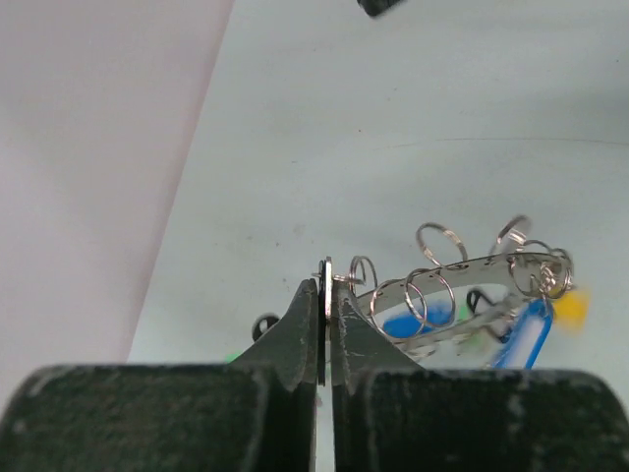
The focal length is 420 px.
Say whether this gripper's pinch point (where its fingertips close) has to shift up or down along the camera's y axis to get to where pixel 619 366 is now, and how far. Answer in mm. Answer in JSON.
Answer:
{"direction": "down", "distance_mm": 75}

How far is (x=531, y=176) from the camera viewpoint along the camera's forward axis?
35.5cm

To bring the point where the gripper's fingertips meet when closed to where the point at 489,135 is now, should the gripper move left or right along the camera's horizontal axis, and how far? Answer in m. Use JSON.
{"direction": "right", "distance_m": 0.158}

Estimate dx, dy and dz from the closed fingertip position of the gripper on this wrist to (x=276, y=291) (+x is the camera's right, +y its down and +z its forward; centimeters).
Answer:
(-5.0, 4.7, 36.1)

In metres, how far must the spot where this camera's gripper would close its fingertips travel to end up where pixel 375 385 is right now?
0.113

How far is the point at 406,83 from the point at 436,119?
0.203 ft

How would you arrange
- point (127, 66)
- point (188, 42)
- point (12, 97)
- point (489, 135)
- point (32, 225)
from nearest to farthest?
point (489, 135) < point (12, 97) < point (32, 225) < point (127, 66) < point (188, 42)

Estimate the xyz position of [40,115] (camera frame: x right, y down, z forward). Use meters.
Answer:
(-0.342, -0.151, 0.540)

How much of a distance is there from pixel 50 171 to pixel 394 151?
442mm

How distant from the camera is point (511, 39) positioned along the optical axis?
39.0 cm

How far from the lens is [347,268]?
17.90 inches

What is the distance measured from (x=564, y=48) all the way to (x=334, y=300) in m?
0.367

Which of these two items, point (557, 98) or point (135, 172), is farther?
point (135, 172)

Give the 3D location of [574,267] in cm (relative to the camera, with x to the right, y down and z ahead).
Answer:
(20.4, 2.5, 32.2)

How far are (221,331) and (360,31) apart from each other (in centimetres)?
41.4

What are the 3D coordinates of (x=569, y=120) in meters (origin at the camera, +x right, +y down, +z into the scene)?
(0.215, -0.097, 0.345)

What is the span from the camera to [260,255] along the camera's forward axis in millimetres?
539

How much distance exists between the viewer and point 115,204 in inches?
24.74

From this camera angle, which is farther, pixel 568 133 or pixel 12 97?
pixel 12 97

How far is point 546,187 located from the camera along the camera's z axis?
1.135 feet

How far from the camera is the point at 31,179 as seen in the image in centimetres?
54.7

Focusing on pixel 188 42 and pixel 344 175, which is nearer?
pixel 344 175

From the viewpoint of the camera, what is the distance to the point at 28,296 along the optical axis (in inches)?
22.42

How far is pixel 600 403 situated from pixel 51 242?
0.660m

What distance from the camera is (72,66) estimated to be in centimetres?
55.4

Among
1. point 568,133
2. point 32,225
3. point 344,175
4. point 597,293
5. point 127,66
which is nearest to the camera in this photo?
point 597,293

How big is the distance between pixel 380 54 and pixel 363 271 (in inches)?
9.97
